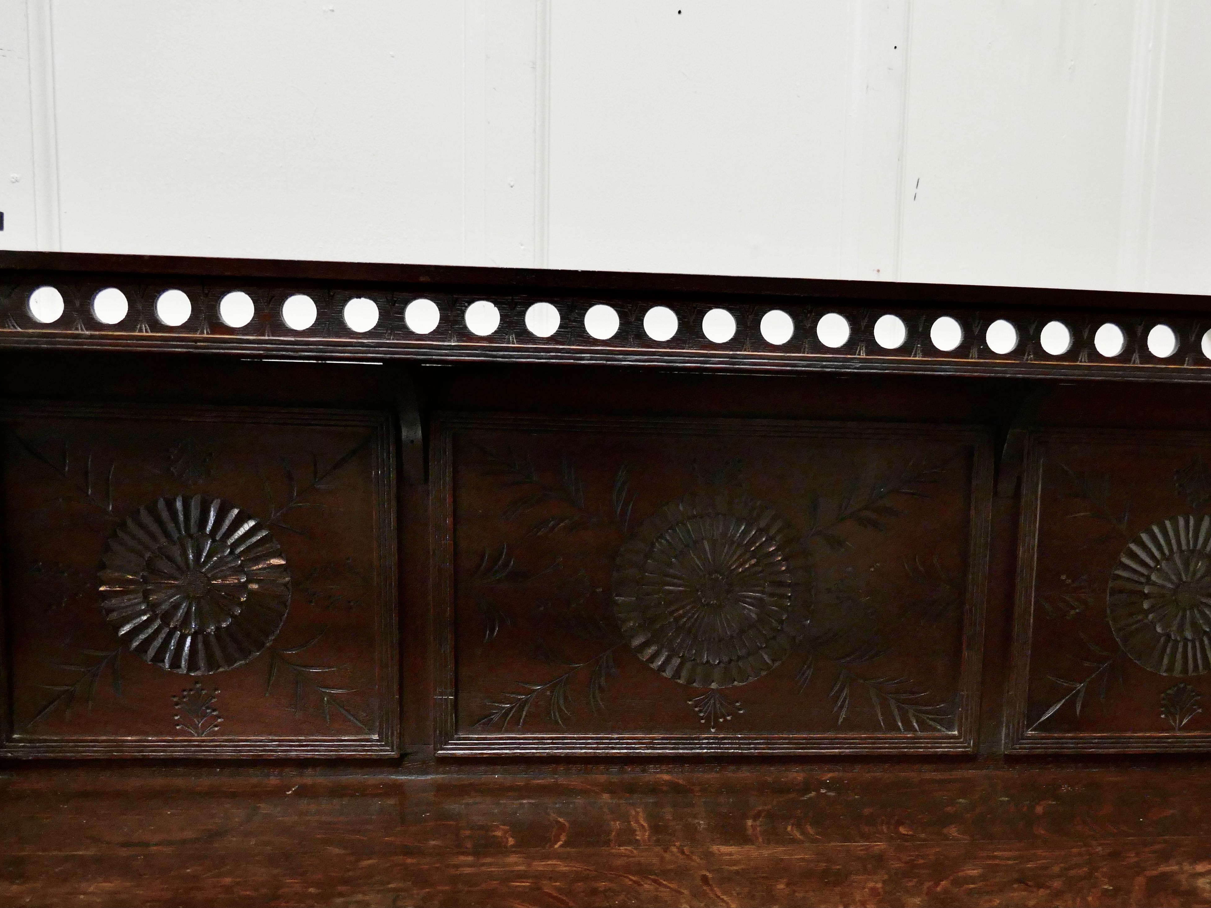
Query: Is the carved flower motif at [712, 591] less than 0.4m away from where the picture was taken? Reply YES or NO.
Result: NO.
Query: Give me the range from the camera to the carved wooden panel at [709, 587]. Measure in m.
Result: 0.967m.
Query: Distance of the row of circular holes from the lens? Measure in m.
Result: 0.995m.
